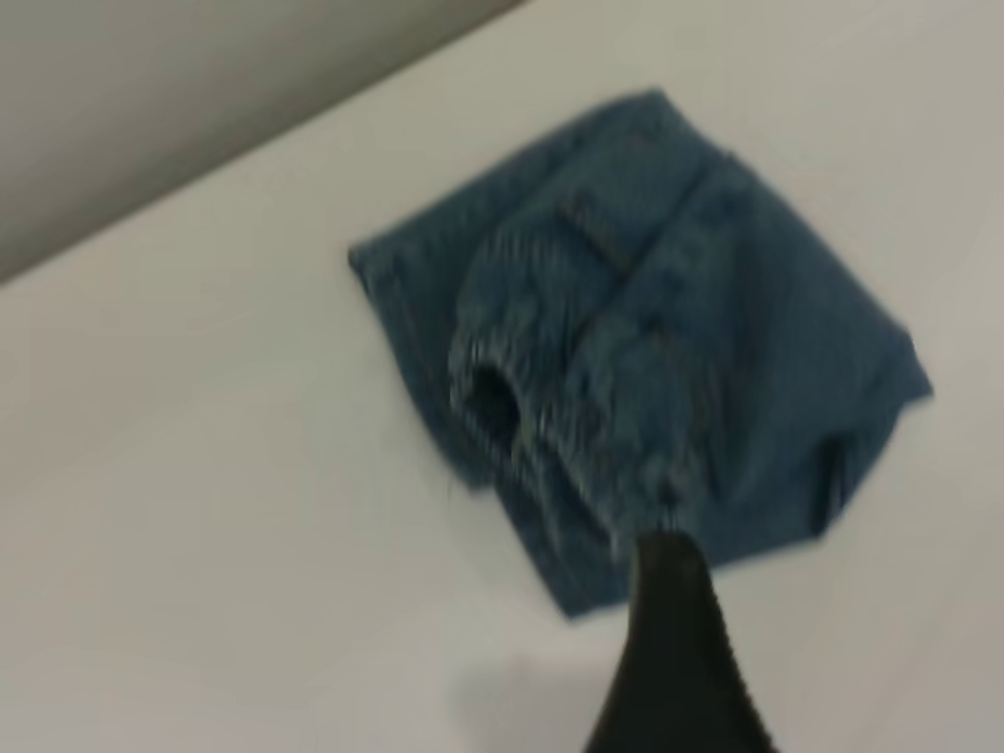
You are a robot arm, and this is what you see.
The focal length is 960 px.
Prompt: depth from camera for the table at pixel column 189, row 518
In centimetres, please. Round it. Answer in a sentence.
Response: In this image, the depth of the table at pixel column 189, row 518 is roughly 59 cm.

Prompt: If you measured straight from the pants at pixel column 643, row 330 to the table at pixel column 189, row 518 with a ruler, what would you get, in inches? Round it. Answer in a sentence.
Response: In the real scene, the pants at pixel column 643, row 330 and the table at pixel column 189, row 518 are separated by 12 in, point to point.

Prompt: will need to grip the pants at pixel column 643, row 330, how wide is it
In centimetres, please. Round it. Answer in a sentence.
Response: The span of the pants at pixel column 643, row 330 from edge to edge is 26 cm.

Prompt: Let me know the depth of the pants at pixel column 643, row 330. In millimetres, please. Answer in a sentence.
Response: The camera sees the pants at pixel column 643, row 330 at a depth of 590 mm.

